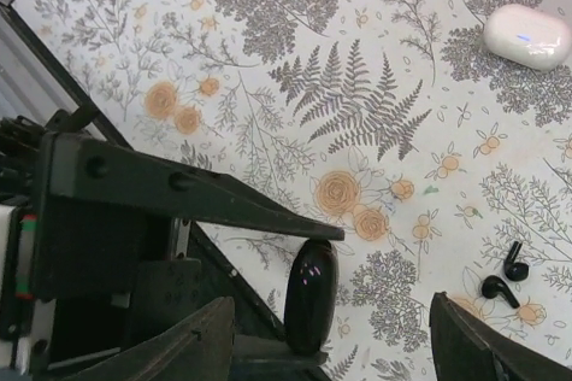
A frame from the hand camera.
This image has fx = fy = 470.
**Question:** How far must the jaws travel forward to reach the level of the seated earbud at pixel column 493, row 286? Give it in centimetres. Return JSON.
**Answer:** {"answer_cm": 12.5}

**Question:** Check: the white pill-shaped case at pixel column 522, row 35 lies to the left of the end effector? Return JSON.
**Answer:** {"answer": false}

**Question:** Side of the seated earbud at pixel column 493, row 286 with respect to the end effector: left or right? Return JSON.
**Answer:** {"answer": "right"}

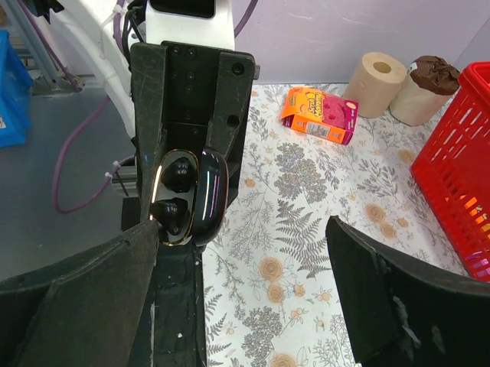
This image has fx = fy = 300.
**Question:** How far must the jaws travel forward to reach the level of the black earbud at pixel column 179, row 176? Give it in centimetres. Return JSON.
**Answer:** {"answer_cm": 2.4}

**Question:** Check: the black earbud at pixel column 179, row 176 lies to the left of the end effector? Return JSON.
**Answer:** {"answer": true}

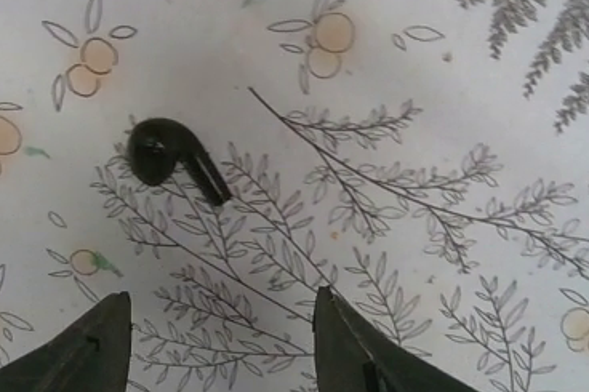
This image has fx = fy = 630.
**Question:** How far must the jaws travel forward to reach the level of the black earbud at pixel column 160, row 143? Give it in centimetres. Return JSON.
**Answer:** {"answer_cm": 4.2}

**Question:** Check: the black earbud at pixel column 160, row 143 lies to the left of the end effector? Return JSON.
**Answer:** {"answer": true}

